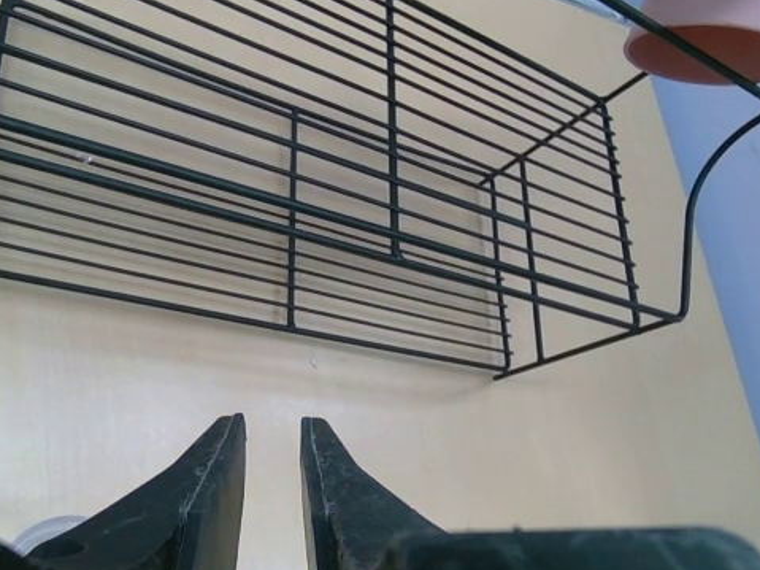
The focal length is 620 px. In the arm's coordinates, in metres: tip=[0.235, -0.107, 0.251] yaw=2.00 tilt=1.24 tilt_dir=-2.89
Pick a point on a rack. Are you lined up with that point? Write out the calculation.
Rack: at (329, 162)
Going straight down, the gripper lands at: (89, 501)
Gap right in the image ~ 0.161 m
Gap up in the image ~ 0.275 m
Image right, in the arm's axes = (cos(yaw), sin(yaw)) = (cos(2.00), sin(2.00)) = (-0.416, 0.909)
Image up, in the arm's axes = (-sin(yaw), cos(yaw)) = (-0.909, -0.416)
Move = gap right * image right + gap up * image up = 0.161 * (-0.416, 0.909) + 0.275 * (-0.909, -0.416) = (-0.317, 0.032) m
Target = tip + move = (0.235, -0.107) + (-0.317, 0.032) = (-0.082, -0.075) m
Length of the move = sqrt((-0.317)**2 + 0.032**2) = 0.319 m
Lined up (within 0.02 m)? 0.319 >= 0.02, so no
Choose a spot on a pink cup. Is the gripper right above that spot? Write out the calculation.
Pink cup: at (738, 15)
Going straight down, the gripper lands at: (89, 501)
Gap right in the image ~ 0.235 m
Gap up in the image ~ 0.218 m
Image right, in the arm's axes = (cos(yaw), sin(yaw)) = (cos(2.00), sin(2.00)) = (-0.416, 0.909)
Image up, in the arm's axes = (-sin(yaw), cos(yaw)) = (-0.909, -0.416)
Move = gap right * image right + gap up * image up = 0.235 * (-0.416, 0.909) + 0.218 * (-0.909, -0.416) = (-0.296, 0.123) m
Target = tip + move = (0.235, -0.107) + (-0.296, 0.123) = (-0.061, 0.016) m
Length of the move = sqrt((-0.296)**2 + 0.123**2) = 0.321 m
Lined up (within 0.02 m)? 0.321 >= 0.02, so no
